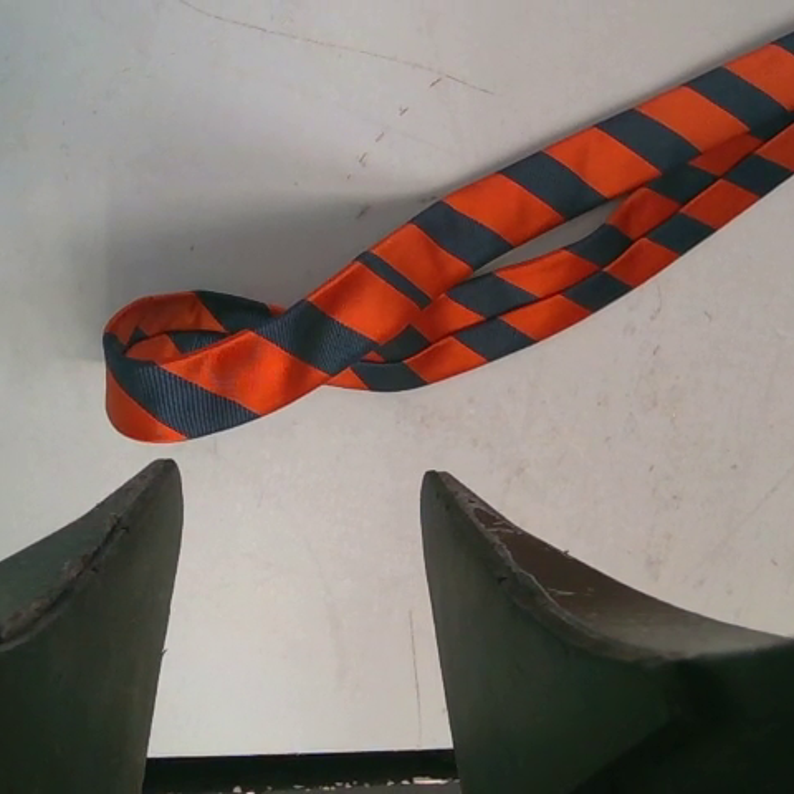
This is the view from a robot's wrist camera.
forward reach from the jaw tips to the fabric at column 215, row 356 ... 7 cm
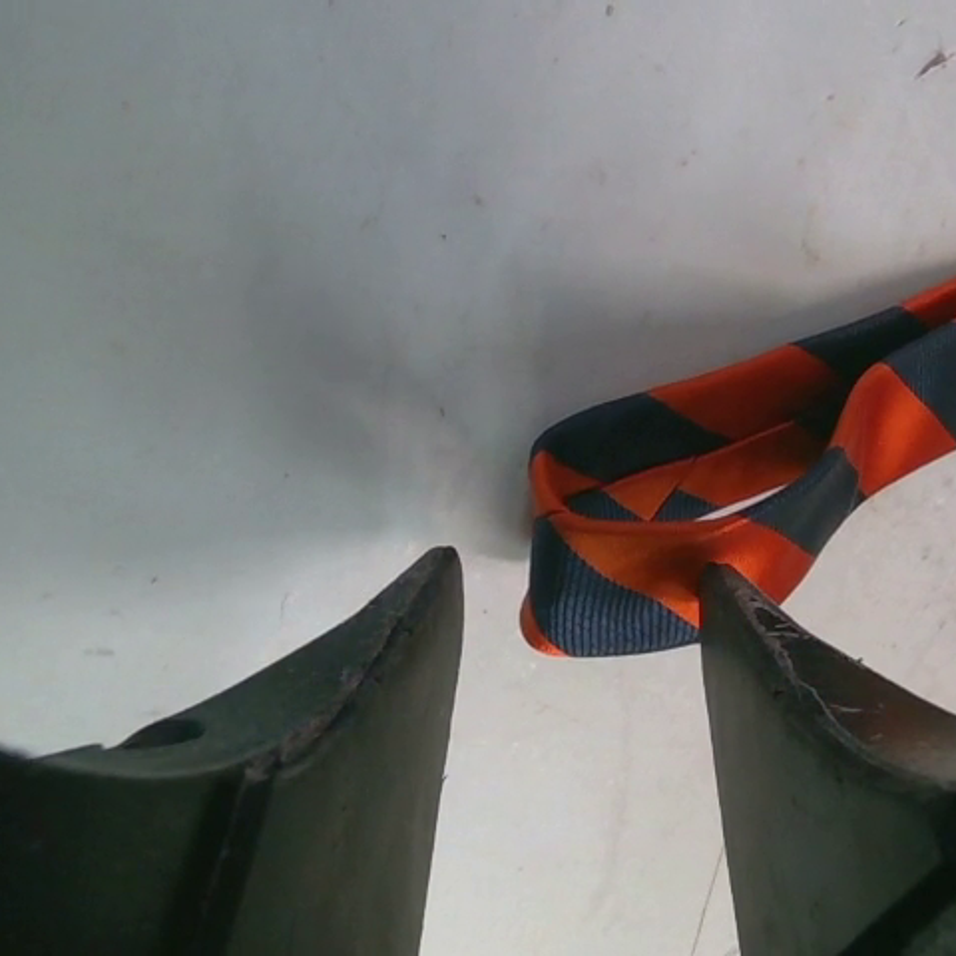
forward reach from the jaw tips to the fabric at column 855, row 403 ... 4 cm
